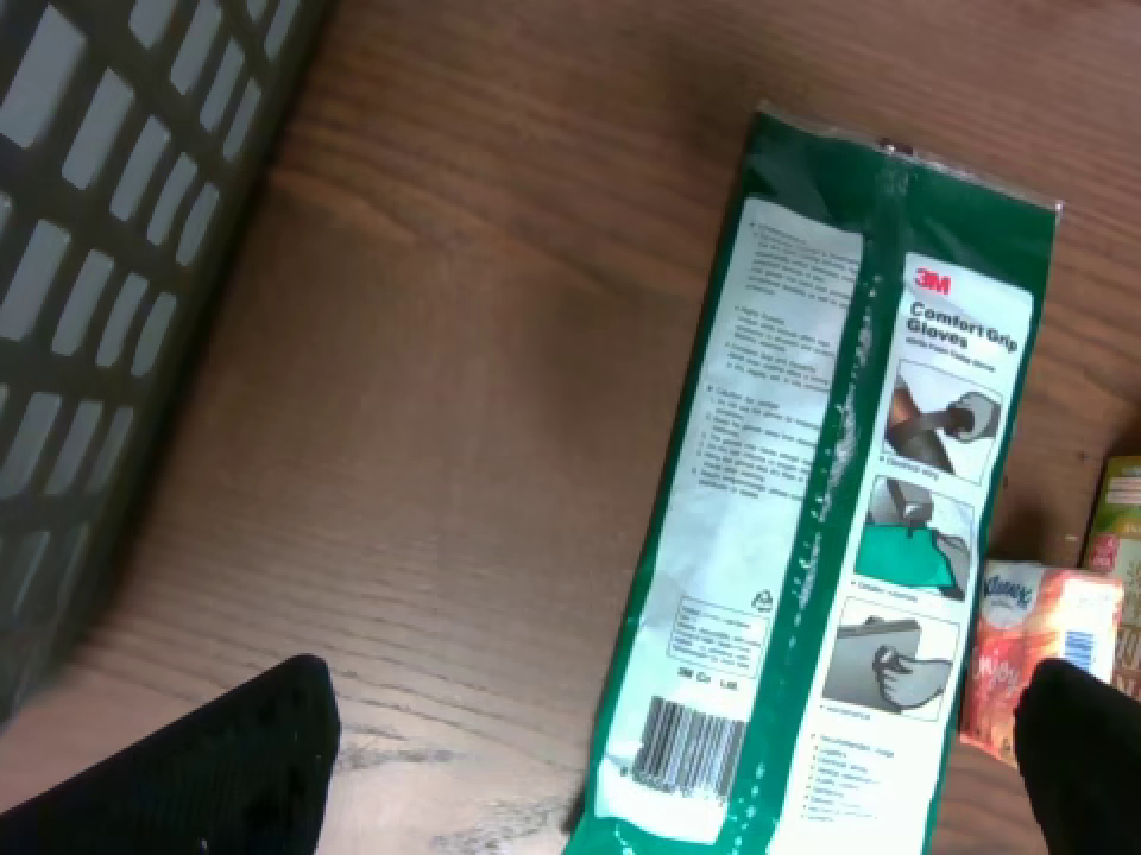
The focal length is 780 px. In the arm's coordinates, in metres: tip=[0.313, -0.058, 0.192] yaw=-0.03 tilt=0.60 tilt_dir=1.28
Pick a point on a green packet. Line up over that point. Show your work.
Green packet: at (778, 701)
Spot straight below the gripper: (575, 578)
Gap right in the picture ~ 0.074 m
Gap up in the picture ~ -0.045 m
Picture right, in the arm's axes = (cos(yaw), sin(yaw)) = (cos(-0.03), sin(-0.03)) = (1.000, -0.030)
Picture up, in the arm's axes = (-sin(yaw), cos(yaw)) = (0.030, 1.000)
Move = gap right * picture right + gap up * picture up = 0.074 * (1.000, -0.030) + (-0.045) * (0.030, 1.000) = (0.073, -0.047) m
Goal = tip + move = (0.313, -0.058) + (0.073, -0.047) = (0.386, -0.105) m
Length of the move = sqrt(0.073**2 + (-0.047)**2) = 0.087 m
Lined up already (within 0.02 m)? 0.087 >= 0.02, so no
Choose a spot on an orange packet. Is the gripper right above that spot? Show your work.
Orange packet: at (1049, 613)
Spot straight below the gripper: (575, 578)
Gap right in the picture ~ 0.163 m
Gap up in the picture ~ -0.010 m
Picture right, in the arm's axes = (cos(yaw), sin(yaw)) = (cos(-0.03), sin(-0.03)) = (1.000, -0.030)
Picture up, in the arm's axes = (-sin(yaw), cos(yaw)) = (0.030, 1.000)
Move = gap right * picture right + gap up * picture up = 0.163 * (1.000, -0.030) + (-0.010) * (0.030, 1.000) = (0.163, -0.015) m
Goal = tip + move = (0.313, -0.058) + (0.163, -0.015) = (0.476, -0.073) m
Length of the move = sqrt(0.163**2 + (-0.015)**2) = 0.164 m
Lined up (within 0.02 m)? 0.164 >= 0.02, so no
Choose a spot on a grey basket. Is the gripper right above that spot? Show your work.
Grey basket: at (98, 105)
Spot straight below the gripper: (575, 578)
Gap right in the picture ~ -0.113 m
Gap up in the picture ~ 0.111 m
Picture right, in the arm's axes = (cos(yaw), sin(yaw)) = (cos(-0.03), sin(-0.03)) = (1.000, -0.030)
Picture up, in the arm's axes = (-sin(yaw), cos(yaw)) = (0.030, 1.000)
Move = gap right * picture right + gap up * picture up = -0.113 * (1.000, -0.030) + 0.111 * (0.030, 1.000) = (-0.110, 0.114) m
Goal = tip + move = (0.313, -0.058) + (-0.110, 0.114) = (0.203, 0.056) m
Length of the move = sqrt((-0.110)**2 + 0.114**2) = 0.158 m
Lined up (within 0.02 m)? 0.158 >= 0.02, so no
